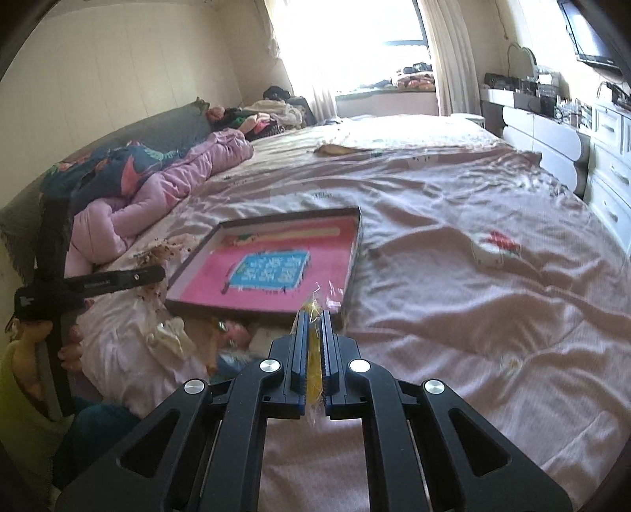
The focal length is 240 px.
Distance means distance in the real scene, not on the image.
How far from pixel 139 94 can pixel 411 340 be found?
2.519 meters

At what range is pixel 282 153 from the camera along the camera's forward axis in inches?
44.95

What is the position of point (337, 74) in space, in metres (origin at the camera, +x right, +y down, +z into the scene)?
(0.295, -2.247, 2.322)

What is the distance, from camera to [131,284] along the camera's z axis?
192 mm

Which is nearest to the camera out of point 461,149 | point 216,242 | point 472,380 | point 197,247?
point 472,380

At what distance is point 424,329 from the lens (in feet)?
0.724

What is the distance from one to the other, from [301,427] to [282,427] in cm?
1.6

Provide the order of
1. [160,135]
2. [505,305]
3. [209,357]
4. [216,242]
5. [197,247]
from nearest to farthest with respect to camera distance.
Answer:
[505,305] → [209,357] → [197,247] → [216,242] → [160,135]

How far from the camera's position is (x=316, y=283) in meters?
0.330

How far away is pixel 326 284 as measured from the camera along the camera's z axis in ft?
1.065

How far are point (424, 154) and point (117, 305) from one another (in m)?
0.856

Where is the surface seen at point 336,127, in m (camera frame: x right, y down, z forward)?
(0.151, -0.849, 1.406)

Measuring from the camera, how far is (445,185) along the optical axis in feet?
1.505

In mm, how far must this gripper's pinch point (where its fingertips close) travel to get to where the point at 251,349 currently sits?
163

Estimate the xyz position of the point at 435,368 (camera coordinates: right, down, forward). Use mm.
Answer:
(114, 102, 187)

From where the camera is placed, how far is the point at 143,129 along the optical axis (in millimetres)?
1377

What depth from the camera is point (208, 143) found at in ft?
3.600

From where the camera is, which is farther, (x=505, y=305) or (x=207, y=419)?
(x=505, y=305)

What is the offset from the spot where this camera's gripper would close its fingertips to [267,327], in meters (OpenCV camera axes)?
(-0.055, 0.044, 0.145)

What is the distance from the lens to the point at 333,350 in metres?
0.089

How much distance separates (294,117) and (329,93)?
23.35 inches

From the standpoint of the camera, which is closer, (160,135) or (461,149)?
(461,149)

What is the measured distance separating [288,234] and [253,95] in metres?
3.003

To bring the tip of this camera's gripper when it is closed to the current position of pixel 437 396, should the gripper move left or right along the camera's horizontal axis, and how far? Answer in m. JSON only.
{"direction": "right", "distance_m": 0.037}

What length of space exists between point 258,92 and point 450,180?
296.9cm

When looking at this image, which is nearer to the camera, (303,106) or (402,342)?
(402,342)

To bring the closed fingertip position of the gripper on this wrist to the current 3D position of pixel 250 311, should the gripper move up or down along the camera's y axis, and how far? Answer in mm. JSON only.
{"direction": "down", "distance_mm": 25}
